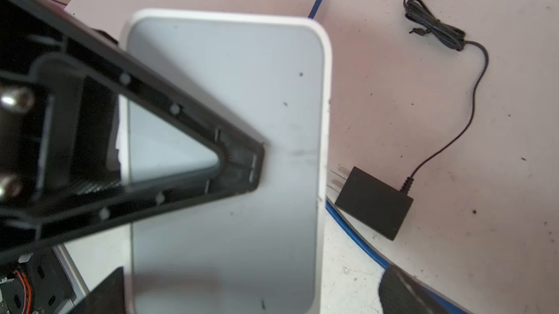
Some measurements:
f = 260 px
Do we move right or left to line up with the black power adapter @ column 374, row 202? Right for the black power adapter @ column 374, row 202.
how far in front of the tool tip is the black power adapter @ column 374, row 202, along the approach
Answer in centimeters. Around 9.7 centimeters forward.
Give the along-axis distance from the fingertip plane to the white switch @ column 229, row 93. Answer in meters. 0.020 meters more.
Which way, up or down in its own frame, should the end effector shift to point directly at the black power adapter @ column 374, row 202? Go down.
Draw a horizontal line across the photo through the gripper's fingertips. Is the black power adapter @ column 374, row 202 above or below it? In the photo, the black power adapter @ column 374, row 202 is above the gripper's fingertips.
